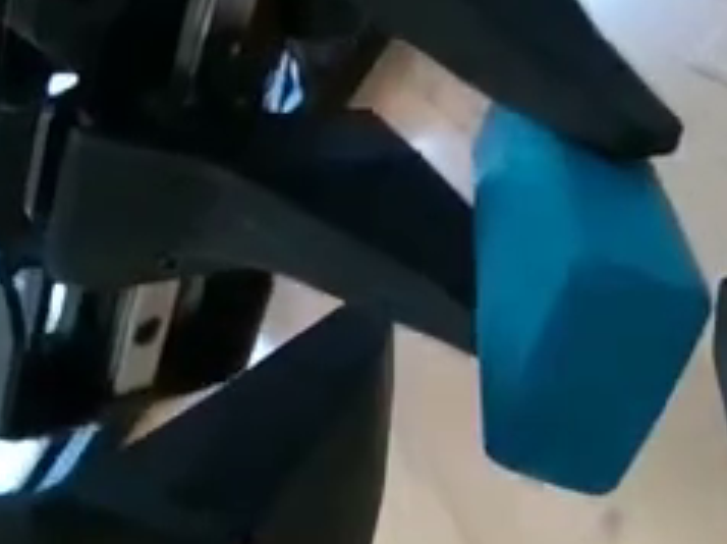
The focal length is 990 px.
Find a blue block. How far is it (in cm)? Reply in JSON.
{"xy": [588, 273], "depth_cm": 9.1}
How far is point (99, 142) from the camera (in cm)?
14.5
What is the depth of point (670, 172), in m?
0.309
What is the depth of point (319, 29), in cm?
17.9
